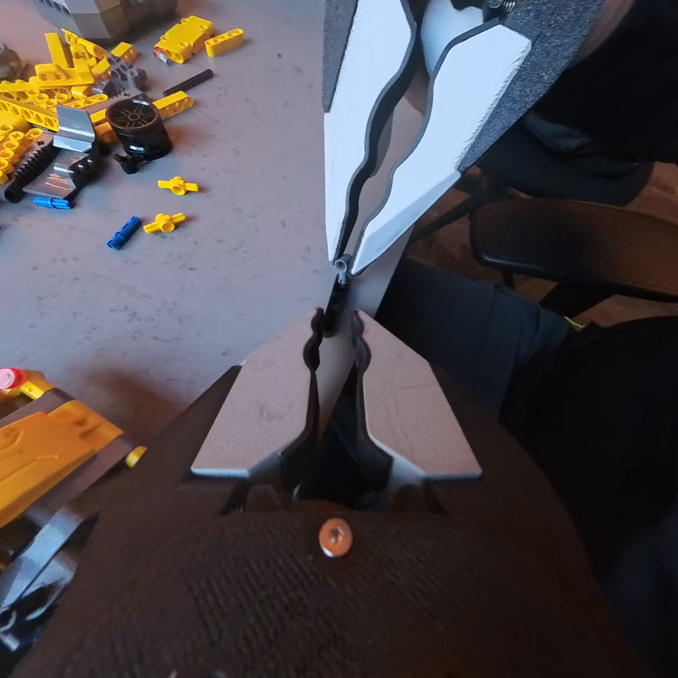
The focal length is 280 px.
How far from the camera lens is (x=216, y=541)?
4.9 cm

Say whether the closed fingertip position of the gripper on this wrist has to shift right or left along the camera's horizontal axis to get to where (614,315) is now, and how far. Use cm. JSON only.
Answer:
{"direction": "right", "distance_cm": 103.3}

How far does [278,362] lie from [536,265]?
258 millimetres

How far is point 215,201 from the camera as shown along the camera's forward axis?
18.5 cm

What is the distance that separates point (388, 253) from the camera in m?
0.186

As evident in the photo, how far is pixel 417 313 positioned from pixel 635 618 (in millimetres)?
215

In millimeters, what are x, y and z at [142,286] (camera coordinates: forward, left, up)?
(156, 108, 29)

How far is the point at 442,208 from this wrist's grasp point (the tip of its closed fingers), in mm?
1208

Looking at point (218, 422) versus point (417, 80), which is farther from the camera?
point (417, 80)

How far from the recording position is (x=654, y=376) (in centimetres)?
16.4

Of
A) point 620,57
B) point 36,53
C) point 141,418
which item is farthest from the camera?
point 36,53

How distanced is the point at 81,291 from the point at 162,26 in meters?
0.269

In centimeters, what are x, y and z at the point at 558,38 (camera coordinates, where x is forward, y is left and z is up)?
(9.2, -7.1, 9.7)

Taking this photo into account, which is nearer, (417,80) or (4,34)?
(417,80)

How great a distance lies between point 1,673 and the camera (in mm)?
76

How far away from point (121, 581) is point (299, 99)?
0.995ft

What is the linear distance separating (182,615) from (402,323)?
0.802ft

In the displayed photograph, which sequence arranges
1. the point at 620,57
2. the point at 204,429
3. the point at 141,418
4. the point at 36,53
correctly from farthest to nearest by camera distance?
the point at 36,53
the point at 620,57
the point at 141,418
the point at 204,429

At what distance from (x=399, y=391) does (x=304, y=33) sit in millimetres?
367

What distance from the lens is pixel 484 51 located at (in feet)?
0.324

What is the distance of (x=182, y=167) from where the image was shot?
192mm

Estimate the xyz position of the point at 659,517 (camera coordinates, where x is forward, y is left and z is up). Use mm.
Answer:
(123, -139, -78)

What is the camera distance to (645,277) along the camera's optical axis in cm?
25.7

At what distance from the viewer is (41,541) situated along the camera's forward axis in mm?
80

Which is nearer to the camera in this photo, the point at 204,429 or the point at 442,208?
the point at 204,429

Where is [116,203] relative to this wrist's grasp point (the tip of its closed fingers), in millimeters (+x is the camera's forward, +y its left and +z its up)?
(23, 137, 69)

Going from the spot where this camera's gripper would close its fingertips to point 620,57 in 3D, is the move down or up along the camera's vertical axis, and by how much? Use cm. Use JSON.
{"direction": "up", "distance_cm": 15.1}
